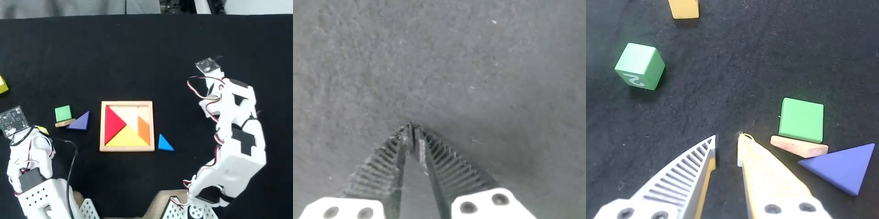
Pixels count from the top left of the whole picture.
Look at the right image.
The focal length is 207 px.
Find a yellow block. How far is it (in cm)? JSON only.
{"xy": [683, 8], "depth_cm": 21.8}
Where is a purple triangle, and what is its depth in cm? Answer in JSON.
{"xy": [843, 167], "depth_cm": 15.8}
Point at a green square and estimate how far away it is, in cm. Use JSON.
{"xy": [801, 120], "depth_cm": 17.3}
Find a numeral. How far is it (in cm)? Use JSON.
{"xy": [634, 80], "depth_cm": 18.2}
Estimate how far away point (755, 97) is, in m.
0.190
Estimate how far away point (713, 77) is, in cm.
19.9
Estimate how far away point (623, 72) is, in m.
0.173
